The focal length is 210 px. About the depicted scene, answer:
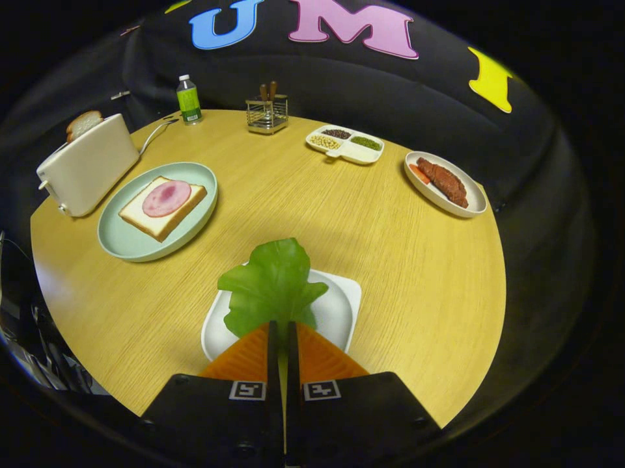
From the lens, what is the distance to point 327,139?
0.411 meters

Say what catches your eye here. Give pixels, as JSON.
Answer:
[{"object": "leafy greens", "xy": [272, 285]}, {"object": "toaster", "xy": [91, 165]}]

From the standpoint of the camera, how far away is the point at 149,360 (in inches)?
5.64

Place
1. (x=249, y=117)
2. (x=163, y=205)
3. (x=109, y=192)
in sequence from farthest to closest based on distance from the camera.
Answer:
(x=249, y=117) > (x=109, y=192) > (x=163, y=205)

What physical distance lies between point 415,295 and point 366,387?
0.196 metres

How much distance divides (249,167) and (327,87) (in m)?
0.397

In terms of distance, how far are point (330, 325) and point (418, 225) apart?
8.52 inches

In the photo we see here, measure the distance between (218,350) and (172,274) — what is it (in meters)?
0.126

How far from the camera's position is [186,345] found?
0.547ft

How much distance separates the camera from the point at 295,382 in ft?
0.239

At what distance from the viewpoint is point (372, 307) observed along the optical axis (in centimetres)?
21.7

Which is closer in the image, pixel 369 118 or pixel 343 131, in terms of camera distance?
pixel 343 131

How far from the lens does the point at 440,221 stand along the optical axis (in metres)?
0.313

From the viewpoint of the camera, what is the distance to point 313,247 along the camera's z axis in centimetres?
26.1

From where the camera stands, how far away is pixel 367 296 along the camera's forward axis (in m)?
0.225

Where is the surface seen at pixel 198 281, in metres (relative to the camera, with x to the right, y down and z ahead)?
(-0.131, 0.064, 0.218)

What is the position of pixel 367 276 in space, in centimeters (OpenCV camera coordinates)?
(6.6, 5.6, 24.1)

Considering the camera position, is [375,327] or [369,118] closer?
[375,327]
